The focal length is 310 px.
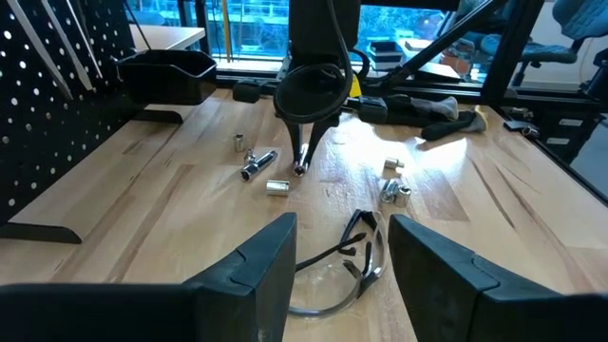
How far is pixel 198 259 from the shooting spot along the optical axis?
0.913 ft

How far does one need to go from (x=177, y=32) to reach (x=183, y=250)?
3.358 feet

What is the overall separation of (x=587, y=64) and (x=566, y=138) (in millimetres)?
1758

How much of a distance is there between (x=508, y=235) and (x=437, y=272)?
1.055ft

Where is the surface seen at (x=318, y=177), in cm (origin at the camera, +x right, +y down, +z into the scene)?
(1.5, 0.4, 39.5)

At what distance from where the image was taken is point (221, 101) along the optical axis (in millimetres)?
580

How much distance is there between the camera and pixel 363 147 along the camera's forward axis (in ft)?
1.514

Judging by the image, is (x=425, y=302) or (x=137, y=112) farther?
(x=137, y=112)

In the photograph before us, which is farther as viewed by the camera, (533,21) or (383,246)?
(533,21)

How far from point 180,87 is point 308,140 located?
184mm

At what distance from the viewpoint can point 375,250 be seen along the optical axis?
0.299m

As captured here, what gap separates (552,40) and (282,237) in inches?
98.65

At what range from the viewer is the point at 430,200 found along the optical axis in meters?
0.367

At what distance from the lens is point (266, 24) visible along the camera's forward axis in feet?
9.728

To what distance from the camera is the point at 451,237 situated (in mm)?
318

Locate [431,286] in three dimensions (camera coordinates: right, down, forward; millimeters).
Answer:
(30, 27, 72)

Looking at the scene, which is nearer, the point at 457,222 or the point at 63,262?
the point at 63,262

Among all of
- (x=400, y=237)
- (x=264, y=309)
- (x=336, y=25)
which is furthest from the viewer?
(x=336, y=25)

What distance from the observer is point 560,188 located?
0.402 metres

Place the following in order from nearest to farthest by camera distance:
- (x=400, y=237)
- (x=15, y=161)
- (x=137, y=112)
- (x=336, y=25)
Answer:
(x=400, y=237) < (x=336, y=25) < (x=15, y=161) < (x=137, y=112)

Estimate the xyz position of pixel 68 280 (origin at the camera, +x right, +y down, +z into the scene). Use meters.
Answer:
(-0.198, 0.089, 0.254)

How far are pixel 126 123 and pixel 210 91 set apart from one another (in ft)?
0.471

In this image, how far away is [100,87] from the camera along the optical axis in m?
0.389
